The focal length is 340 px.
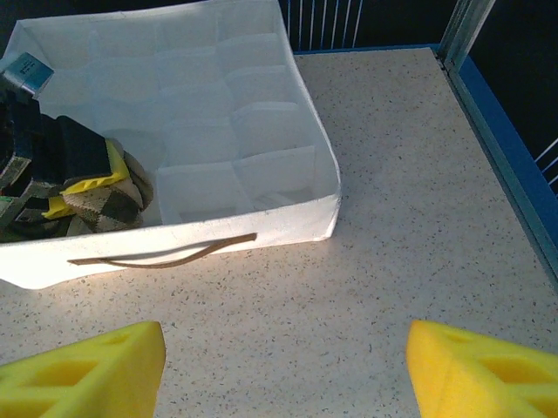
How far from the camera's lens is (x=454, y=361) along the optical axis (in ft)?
0.226

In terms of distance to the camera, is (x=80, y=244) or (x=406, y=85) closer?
(x=80, y=244)

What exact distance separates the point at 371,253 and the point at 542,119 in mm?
291

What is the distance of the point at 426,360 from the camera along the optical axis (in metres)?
0.082

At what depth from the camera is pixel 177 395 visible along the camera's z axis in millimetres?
302

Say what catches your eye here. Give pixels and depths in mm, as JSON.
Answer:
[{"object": "white box", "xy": [261, 228], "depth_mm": 305}, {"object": "counter", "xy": [418, 218], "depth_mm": 392}]

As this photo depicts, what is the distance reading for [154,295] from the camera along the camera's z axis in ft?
1.143

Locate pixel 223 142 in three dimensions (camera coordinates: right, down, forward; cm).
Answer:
(-6.1, -7.5, 36.5)

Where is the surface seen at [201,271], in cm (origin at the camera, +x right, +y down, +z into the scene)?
(-8.3, 6.2, 36.1)

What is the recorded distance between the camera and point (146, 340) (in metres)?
0.082

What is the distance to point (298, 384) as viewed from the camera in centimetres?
30.6

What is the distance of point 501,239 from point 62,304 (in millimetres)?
475

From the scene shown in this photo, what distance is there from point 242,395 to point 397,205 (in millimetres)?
262

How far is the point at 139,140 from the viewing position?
0.363 metres

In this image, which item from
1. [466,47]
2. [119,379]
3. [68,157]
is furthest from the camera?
[466,47]

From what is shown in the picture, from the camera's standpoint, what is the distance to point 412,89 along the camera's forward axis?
1.655 feet

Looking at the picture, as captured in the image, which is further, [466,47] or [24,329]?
[466,47]

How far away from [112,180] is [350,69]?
0.402 m
